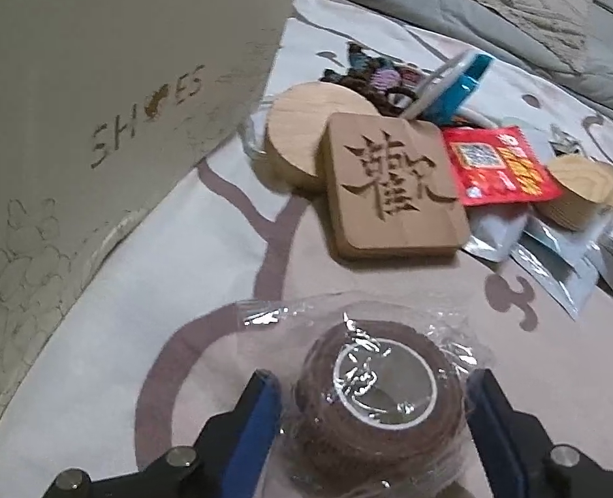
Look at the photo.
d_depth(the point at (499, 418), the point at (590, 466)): 23 millimetres.
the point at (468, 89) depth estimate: 220 millimetres.
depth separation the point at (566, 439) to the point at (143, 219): 44 millimetres.
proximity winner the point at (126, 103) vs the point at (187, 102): The point at (126, 103).
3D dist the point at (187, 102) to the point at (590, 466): 173 millimetres.
